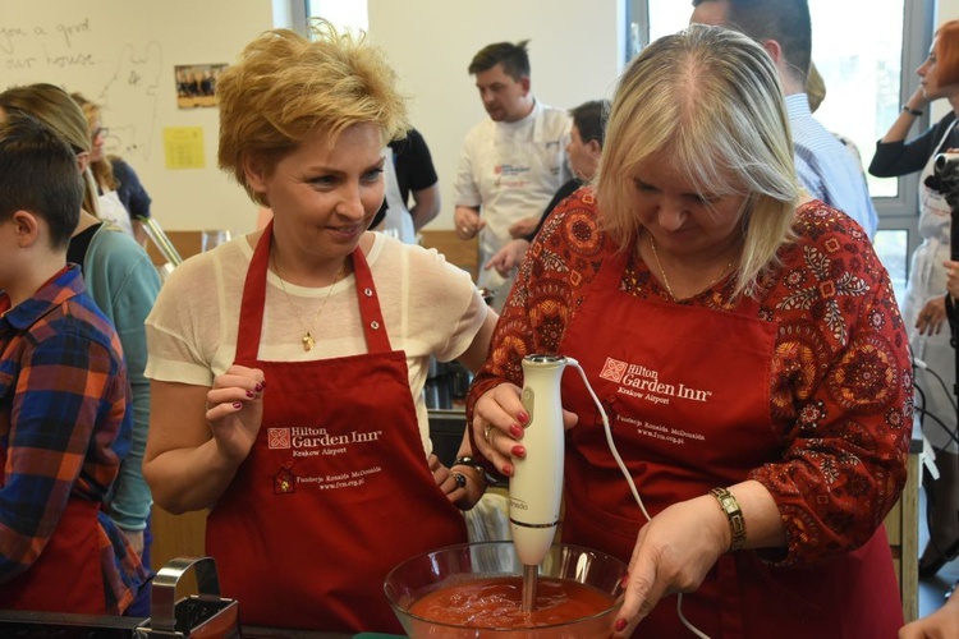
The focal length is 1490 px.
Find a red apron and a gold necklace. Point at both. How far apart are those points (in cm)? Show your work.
Red apron: at (329, 482), depth ≈ 175.4 cm
Gold necklace: at (299, 311), depth ≈ 181.6 cm
Difference in the image plane ≈ 20.6 cm
Depth difference = 181.6 − 175.4 = 6.2 cm
Straight-line distance = √(difference in the image plane² + depth difference²) = √(20.6² + 6.2²) = 21.5 cm
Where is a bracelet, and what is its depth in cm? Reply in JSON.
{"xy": [732, 516], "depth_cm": 150.7}
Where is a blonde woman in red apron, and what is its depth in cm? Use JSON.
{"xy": [308, 353], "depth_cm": 179.3}
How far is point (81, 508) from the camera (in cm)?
195.0
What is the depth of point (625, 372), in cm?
163.3
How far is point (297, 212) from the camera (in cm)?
176.9
